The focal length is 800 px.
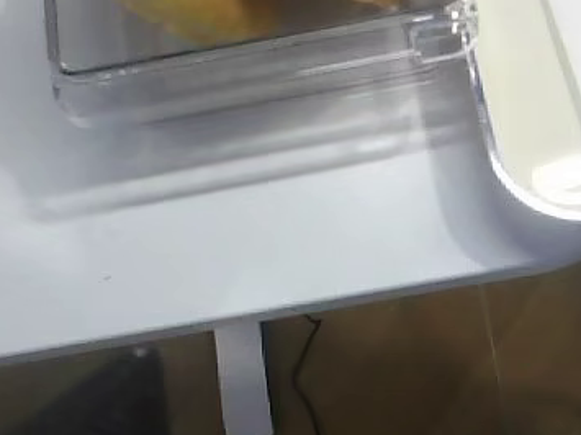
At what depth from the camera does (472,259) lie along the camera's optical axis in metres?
0.273

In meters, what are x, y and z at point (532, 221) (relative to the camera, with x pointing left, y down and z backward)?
(-0.085, 0.001, -0.274)

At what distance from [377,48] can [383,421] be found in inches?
35.56

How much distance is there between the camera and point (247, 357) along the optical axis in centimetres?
113.5

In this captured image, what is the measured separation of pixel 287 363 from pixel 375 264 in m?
0.877

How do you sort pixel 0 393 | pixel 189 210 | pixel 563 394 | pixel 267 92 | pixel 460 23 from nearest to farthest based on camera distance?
pixel 460 23
pixel 267 92
pixel 189 210
pixel 563 394
pixel 0 393

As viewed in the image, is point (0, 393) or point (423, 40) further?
point (0, 393)

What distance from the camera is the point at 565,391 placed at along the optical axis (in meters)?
1.057

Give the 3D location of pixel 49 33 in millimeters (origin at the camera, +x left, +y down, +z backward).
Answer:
(75, -58, -266)

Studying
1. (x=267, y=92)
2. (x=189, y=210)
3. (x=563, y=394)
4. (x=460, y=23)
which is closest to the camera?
(x=460, y=23)

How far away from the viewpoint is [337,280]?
0.278m

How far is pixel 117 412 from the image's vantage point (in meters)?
0.104

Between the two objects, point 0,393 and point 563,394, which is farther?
point 0,393

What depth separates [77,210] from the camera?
0.302m

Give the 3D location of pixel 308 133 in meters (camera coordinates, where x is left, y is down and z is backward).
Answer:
(-0.007, -0.031, -0.296)

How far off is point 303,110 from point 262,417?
2.851ft

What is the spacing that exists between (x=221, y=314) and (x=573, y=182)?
13.0 centimetres

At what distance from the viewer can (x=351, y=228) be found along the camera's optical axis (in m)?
0.283

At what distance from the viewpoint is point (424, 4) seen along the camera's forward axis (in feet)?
0.828

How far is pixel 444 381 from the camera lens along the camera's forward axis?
108.8cm

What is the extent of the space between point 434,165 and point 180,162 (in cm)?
9.3

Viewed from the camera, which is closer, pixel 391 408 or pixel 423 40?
pixel 423 40

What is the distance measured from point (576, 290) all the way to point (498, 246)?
2.938 feet
